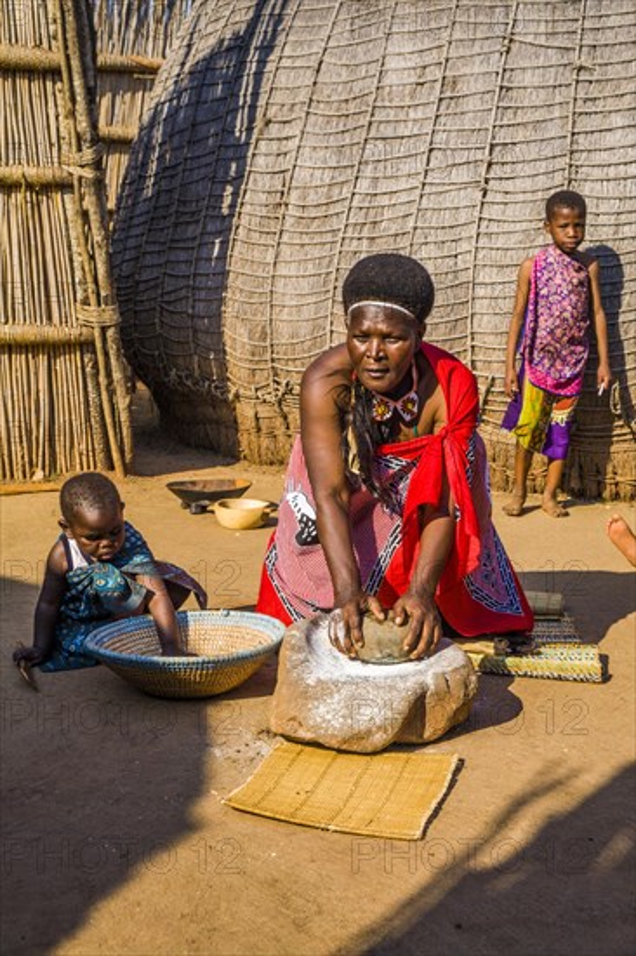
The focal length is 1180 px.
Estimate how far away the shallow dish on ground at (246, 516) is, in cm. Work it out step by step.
Endpoints: (214, 515), (272, 509)
Actual size ≈ 28.9 cm
Size in the image = sqrt((272 - 214)^2 + (515 - 509)^2) = 58 px
Depth = focal length * actual size / size in the image = 1180 * 28.9 / 58 = 588.0 cm
